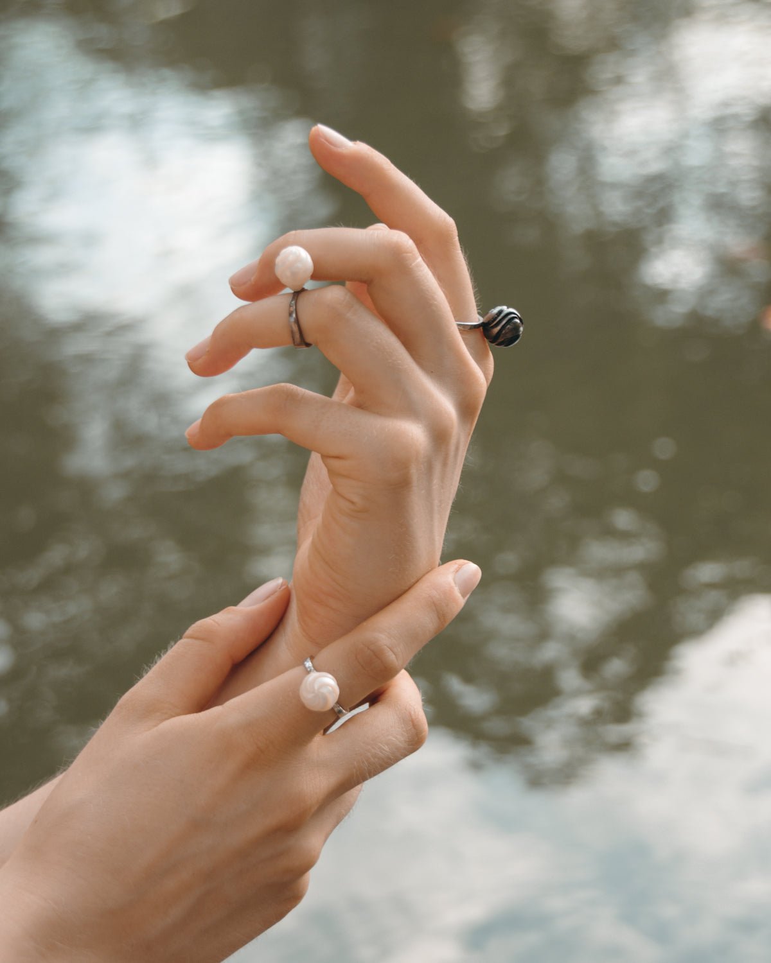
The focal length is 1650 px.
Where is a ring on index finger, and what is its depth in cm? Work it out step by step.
Pixel: (497, 325)
Opposite edges: (455, 323), (523, 327)
Size in pixels = sqrt((523 - 455)^2 + (327 - 323)^2) = 68 px
Real size: about 2.0 cm
Depth = focal length * real size / size in pixels = 1650 * 2.0 / 68 = 48.5 cm
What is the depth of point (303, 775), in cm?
44.0
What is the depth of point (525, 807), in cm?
56.6
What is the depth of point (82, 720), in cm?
63.9
